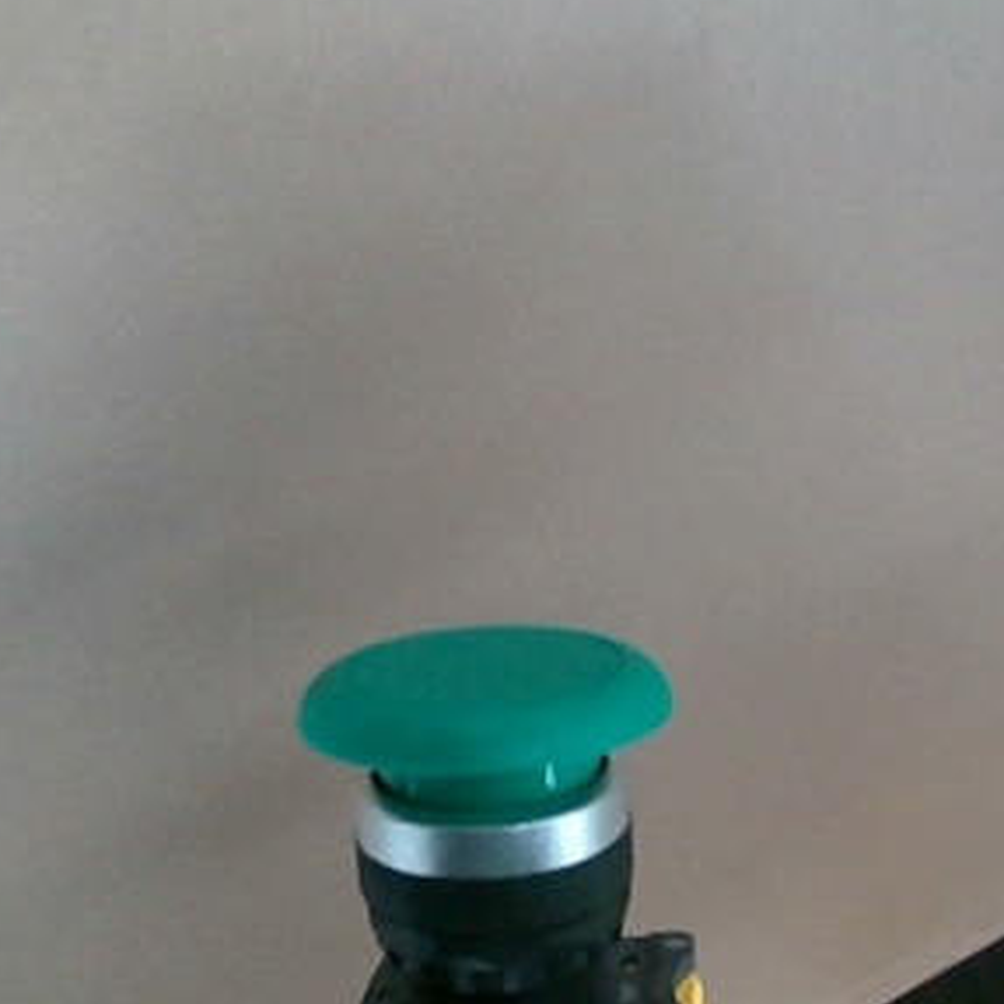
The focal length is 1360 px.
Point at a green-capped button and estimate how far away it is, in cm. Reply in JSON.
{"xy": [484, 722], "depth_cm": 14.0}
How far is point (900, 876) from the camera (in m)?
0.427
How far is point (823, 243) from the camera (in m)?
0.340
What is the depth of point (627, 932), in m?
0.434
